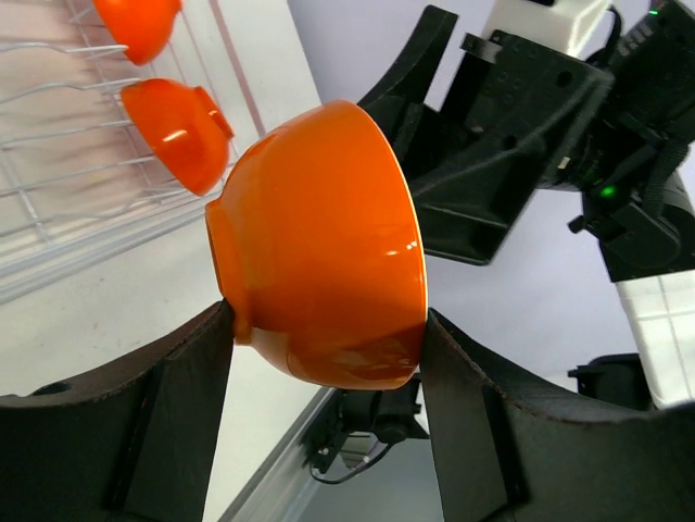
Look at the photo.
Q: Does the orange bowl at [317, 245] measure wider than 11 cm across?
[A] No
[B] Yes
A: A
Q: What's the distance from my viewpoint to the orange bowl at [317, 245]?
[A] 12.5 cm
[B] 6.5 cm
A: A
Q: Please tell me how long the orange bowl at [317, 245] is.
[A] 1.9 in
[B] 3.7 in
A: B
